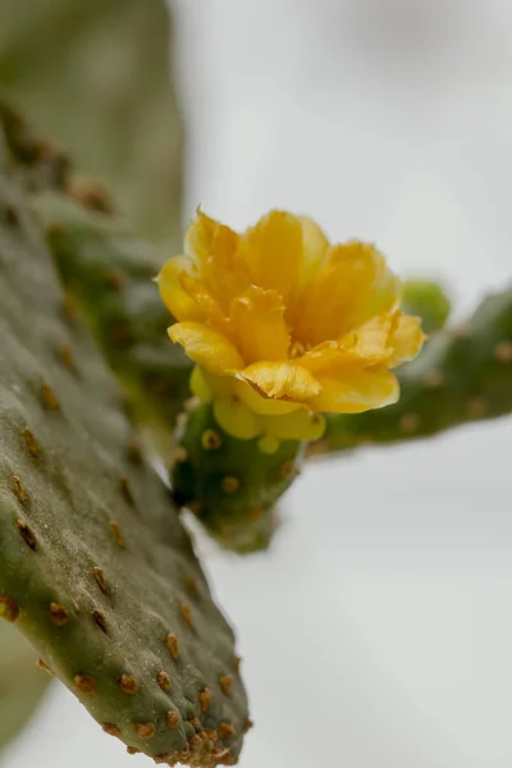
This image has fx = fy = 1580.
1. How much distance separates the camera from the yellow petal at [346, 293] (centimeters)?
34.0 cm from the camera.
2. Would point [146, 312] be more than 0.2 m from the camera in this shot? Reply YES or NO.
YES
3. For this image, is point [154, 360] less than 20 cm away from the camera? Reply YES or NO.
NO
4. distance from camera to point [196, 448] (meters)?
Around 0.370 m.
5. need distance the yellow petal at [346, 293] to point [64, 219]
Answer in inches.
About 6.0 in, straight-line.
